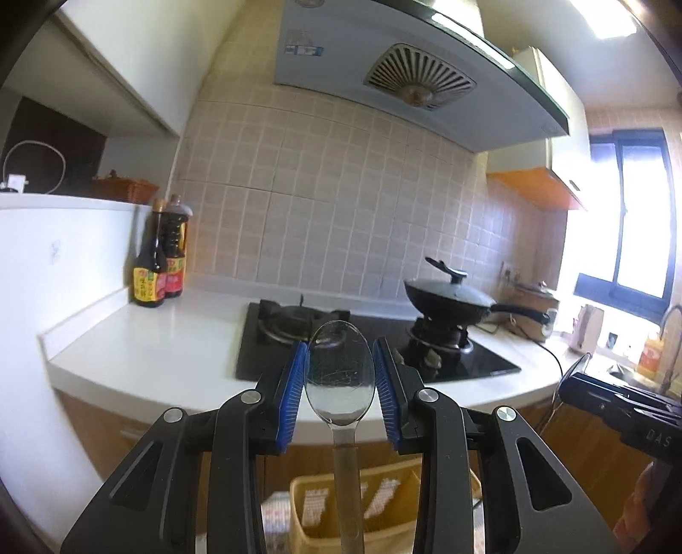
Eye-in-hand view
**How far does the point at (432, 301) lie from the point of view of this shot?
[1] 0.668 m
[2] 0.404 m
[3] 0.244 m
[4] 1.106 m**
[1] 0.668 m

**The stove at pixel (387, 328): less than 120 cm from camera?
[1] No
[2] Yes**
[2] Yes

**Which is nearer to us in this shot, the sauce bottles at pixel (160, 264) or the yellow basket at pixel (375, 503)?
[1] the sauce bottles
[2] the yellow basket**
[2] the yellow basket

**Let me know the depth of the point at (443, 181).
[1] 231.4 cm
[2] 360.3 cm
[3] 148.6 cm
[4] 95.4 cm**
[4] 95.4 cm

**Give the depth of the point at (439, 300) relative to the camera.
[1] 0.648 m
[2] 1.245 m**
[1] 0.648 m

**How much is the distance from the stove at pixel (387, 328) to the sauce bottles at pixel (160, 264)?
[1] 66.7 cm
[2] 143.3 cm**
[1] 66.7 cm

